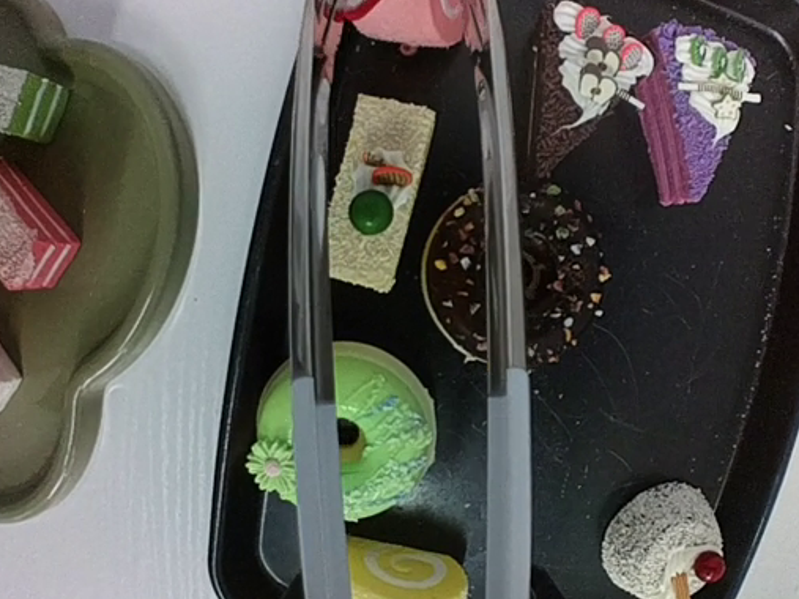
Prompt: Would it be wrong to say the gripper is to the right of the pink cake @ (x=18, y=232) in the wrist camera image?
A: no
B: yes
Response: A

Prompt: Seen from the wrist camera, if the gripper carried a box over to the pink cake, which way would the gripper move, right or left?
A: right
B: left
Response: B

